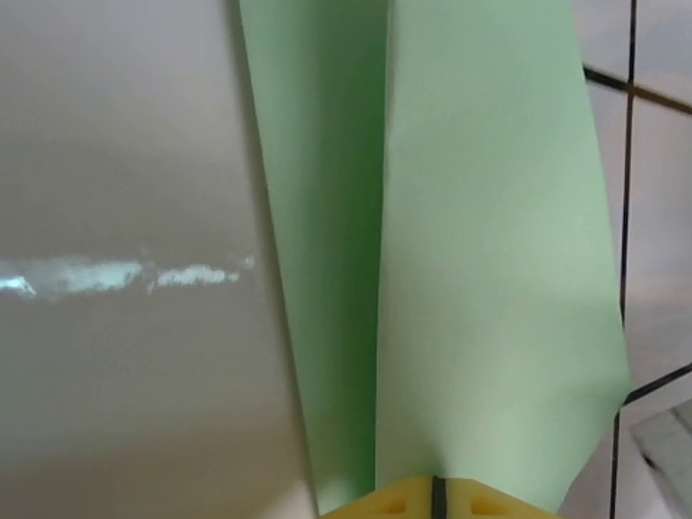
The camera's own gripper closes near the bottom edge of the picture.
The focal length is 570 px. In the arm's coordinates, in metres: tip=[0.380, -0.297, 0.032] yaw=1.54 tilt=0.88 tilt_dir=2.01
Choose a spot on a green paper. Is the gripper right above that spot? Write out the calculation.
Green paper: pixel (501, 358)
Spot straight below the gripper: (354, 470)
Offset right in the picture ≈ 0.019 m
Offset up in the picture ≈ 0.023 m
Picture right, in the arm's axes = (cos(yaw), sin(yaw)) = (cos(1.54), sin(1.54)) = (0.031, 1.000)
Picture up, in the arm's axes = (-sin(yaw), cos(yaw)) = (-1.000, 0.031)
Move = offset right * picture right + offset up * picture up = 0.019 * (0.031, 1.000) + 0.023 * (-1.000, 0.031) = (-0.022, 0.020) m
New position = tip + move = (0.380, -0.297) + (-0.022, 0.020) = (0.358, -0.277) m
Length of the move = sqrt((-0.022)^2 + 0.020^2) = 0.030 m
Lined up (within 0.02 m)? 0.030 >= 0.02, so no
